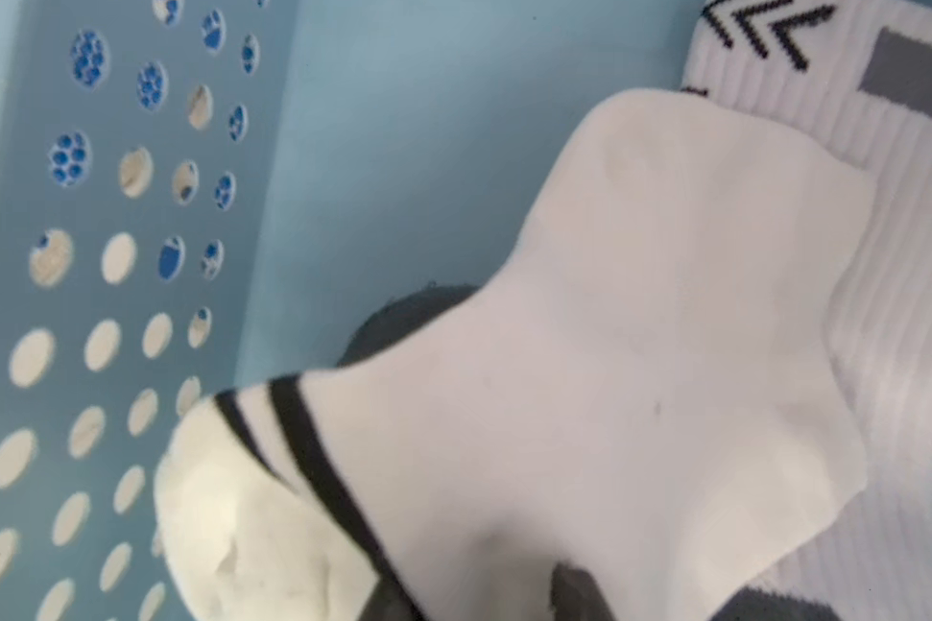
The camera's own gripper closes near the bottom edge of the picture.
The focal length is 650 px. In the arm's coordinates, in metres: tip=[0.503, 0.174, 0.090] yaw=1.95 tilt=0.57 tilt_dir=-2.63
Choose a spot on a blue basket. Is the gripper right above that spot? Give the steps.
Blue basket: pixel (314, 24)
Where the gripper would land: (488, 584)
Offset right in the image ≈ -0.049 m
Offset up in the image ≈ 0.109 m
Image right, in the arm's axes = (cos(yaw), sin(yaw)) = (cos(1.95), sin(1.95)) = (-0.370, 0.929)
Image up, in the arm's axes = (-sin(yaw), cos(yaw)) = (-0.929, -0.370)
Move = offset right × image right + offset up × image up = -0.049 × (-0.370, 0.929) + 0.109 × (-0.929, -0.370) = (-0.083, -0.086) m
Target = tip + move = (0.503, 0.174) + (-0.083, -0.086) = (0.420, 0.088) m
Length of the move = √((-0.083)² + (-0.086)²) = 0.120 m
Lined up (within 0.02 m)? 0.120 ≥ 0.02, so no
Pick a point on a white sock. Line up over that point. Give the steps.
White sock: pixel (916, 92)
Where the gripper would land: (488, 584)
Offset right in the image ≈ 0.091 m
Offset up in the image ≈ 0.086 m
Image right, in the arm's axes = (cos(yaw), sin(yaw)) = (cos(1.95), sin(1.95)) = (-0.370, 0.929)
Image up, in the arm's axes = (-sin(yaw), cos(yaw)) = (-0.929, -0.370)
Move = offset right × image right + offset up × image up = 0.091 × (-0.370, 0.929) + 0.086 × (-0.929, -0.370) = (-0.114, 0.053) m
Target = tip + move = (0.503, 0.174) + (-0.114, 0.053) = (0.389, 0.227) m
Length of the move = √((-0.114)² + 0.053²) = 0.126 m
Lined up before moving (within 0.02 m)? 0.126 ≥ 0.02, so no
